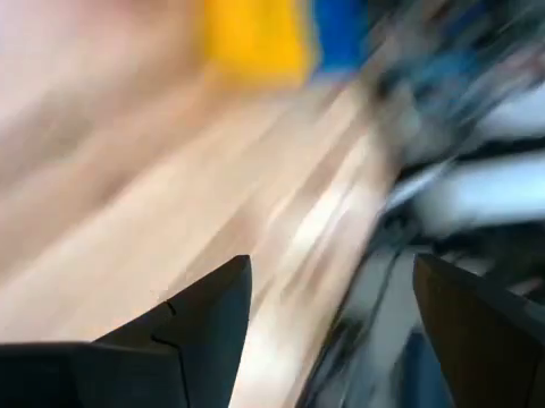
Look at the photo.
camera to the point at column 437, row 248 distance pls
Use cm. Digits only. 88.0
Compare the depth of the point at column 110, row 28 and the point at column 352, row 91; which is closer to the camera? point at column 110, row 28
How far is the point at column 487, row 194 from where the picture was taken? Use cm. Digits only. 73.0
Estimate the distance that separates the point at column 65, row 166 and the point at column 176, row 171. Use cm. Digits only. 10.0
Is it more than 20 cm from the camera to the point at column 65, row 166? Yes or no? yes
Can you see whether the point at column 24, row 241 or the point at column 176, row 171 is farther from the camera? point at column 176, row 171
